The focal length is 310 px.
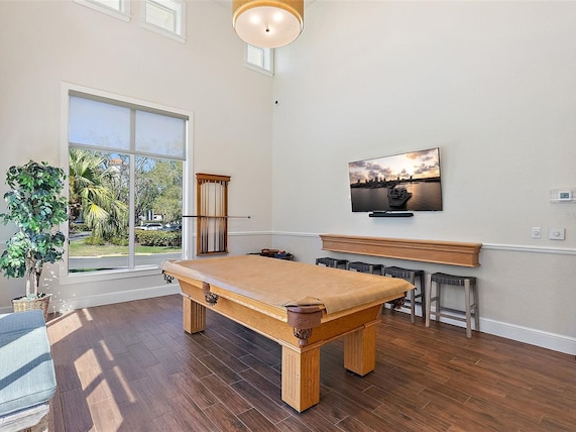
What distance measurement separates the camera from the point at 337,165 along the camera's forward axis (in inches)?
209

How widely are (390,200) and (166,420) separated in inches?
146

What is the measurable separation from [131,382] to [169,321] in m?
1.41

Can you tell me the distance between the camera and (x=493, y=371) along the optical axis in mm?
2685

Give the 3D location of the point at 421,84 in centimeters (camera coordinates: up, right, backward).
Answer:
(176, 178, -423)

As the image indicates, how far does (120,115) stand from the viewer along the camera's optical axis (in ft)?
15.7

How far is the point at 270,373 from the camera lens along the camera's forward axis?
8.44 ft

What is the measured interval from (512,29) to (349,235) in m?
3.14

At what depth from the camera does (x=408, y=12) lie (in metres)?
4.36

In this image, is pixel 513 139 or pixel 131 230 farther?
pixel 131 230

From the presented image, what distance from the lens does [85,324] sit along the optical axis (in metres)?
3.64

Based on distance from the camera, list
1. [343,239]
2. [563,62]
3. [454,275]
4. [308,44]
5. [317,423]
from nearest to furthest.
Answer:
[317,423] < [563,62] < [454,275] < [343,239] < [308,44]

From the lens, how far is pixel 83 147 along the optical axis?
4445 mm

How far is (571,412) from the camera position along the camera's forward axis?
2.14m

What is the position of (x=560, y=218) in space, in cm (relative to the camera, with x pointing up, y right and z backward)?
(-3, 267, -314)

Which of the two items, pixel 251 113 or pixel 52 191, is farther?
pixel 251 113

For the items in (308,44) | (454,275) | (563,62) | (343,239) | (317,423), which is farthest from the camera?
(308,44)

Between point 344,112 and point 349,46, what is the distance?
3.44 feet

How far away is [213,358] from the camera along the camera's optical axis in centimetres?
282

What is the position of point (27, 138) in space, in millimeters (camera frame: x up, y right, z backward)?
(1000, -3378, -3957)

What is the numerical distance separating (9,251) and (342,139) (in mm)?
4713

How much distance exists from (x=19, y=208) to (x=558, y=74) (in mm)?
5856

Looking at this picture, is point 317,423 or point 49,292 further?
point 49,292
